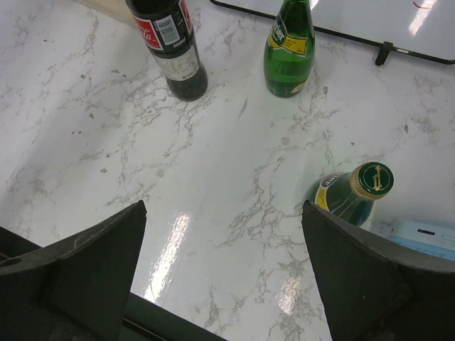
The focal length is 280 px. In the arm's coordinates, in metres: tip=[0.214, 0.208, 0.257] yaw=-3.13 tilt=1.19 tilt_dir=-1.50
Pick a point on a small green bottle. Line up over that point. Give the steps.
Small green bottle: pixel (348, 195)
Going straight down, the gripper lands at: (248, 243)
Error right in the picture ≈ 0.093 m
Error up in the picture ≈ 0.027 m
Picture right, in the arm's axes = (cos(yaw), sin(yaw)) = (cos(-3.13), sin(-3.13)) = (-1.000, -0.012)
Picture up, in the arm's axes = (-sin(yaw), cos(yaw)) = (0.012, -1.000)
Move = error right × picture right + error up × picture up = 0.093 × (-1.000, -0.012) + 0.027 × (0.012, -1.000) = (-0.093, -0.028) m
Target = tip + move = (0.214, 0.208) + (-0.093, -0.028) = (0.121, 0.180) m
Length of the move = √((-0.093)² + (-0.028)²) = 0.097 m
Lined up before the move (within 0.02 m)? 0.097 ≥ 0.02, so no
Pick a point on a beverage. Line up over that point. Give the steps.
Beverage: pixel (289, 46)
Going straight down, the gripper lands at: (248, 243)
Error right in the picture ≈ 0.063 m
Error up in the picture ≈ 0.220 m
Picture right, in the arm's axes = (cos(yaw), sin(yaw)) = (cos(-3.13), sin(-3.13)) = (-1.000, -0.012)
Picture up, in the arm's axes = (-sin(yaw), cos(yaw)) = (0.012, -1.000)
Move = error right × picture right + error up × picture up = 0.063 × (-1.000, -0.012) + 0.220 × (0.012, -1.000) = (-0.060, -0.221) m
Target = tip + move = (0.214, 0.208) + (-0.060, -0.221) = (0.154, -0.013) m
Length of the move = √((-0.060)² + (-0.221)²) = 0.229 m
Lined up before the move (within 0.02 m)? 0.229 ≥ 0.02, so no
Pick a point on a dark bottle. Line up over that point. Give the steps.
Dark bottle: pixel (163, 20)
Going straight down, the gripper lands at: (248, 243)
Error right in the picture ≈ -0.074 m
Error up in the picture ≈ 0.221 m
Picture right, in the arm's axes = (cos(yaw), sin(yaw)) = (cos(-3.13), sin(-3.13)) = (-1.000, -0.012)
Picture up, in the arm's axes = (-sin(yaw), cos(yaw)) = (0.012, -1.000)
Move = error right × picture right + error up × picture up = -0.074 × (-1.000, -0.012) + 0.221 × (0.012, -1.000) = (0.077, -0.220) m
Target = tip + move = (0.214, 0.208) + (0.077, -0.220) = (0.291, -0.012) m
Length of the move = √(0.077² + (-0.220)²) = 0.233 m
Lined up before the move (within 0.02 m)? 0.233 ≥ 0.02, so no
